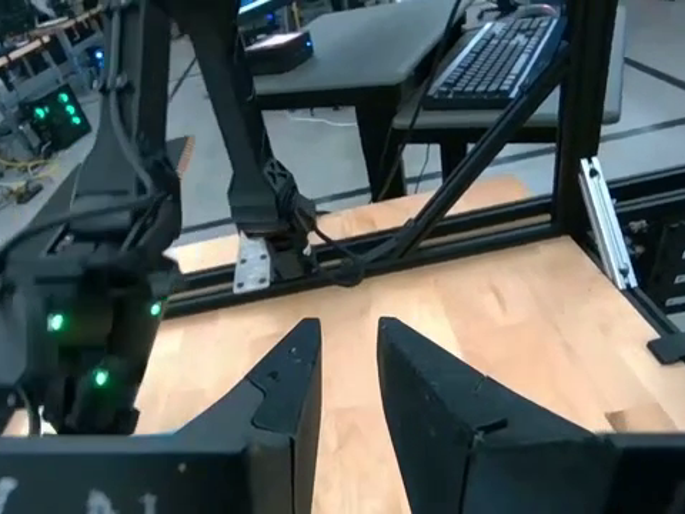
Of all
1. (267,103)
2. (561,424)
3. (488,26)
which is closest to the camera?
(561,424)

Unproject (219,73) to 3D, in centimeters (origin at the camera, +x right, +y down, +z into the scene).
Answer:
(-12.3, -18.1, 45.1)

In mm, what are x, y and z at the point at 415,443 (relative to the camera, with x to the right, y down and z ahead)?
(13, 33, 83)

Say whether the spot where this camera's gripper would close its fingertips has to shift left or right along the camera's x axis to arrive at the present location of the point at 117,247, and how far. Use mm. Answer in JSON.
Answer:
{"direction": "left", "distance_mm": 158}

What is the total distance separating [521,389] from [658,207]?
12.90 inches

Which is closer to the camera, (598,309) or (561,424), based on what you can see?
(561,424)

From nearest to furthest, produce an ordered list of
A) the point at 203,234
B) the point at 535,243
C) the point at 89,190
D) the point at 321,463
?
the point at 89,190, the point at 321,463, the point at 535,243, the point at 203,234

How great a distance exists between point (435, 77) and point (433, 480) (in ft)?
2.953

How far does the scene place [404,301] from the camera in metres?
0.565

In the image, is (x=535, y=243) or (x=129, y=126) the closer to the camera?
(x=129, y=126)

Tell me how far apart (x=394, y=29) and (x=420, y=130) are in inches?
14.47

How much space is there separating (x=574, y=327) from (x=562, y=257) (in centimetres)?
11.7

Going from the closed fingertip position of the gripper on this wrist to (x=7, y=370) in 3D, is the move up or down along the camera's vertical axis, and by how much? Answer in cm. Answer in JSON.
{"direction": "down", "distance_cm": 4.9}

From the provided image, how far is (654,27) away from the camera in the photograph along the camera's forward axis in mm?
4000

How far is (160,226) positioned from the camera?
1.055ft

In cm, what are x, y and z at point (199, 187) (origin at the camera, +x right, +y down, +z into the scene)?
(-95.1, -45.7, 300.5)

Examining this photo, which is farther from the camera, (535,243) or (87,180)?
(535,243)

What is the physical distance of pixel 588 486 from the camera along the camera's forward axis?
0.130ft

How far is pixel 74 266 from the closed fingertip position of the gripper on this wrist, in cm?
24.1

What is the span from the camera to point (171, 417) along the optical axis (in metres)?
0.489

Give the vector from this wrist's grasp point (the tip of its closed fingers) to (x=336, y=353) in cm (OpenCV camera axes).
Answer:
(-1.1, 8.8, 41.0)

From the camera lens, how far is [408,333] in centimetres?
9.5

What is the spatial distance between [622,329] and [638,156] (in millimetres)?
2517

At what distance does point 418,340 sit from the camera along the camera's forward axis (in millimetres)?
91

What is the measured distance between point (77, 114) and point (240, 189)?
194.36 inches

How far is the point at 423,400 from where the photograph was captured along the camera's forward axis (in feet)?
0.254

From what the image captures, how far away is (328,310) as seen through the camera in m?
0.578
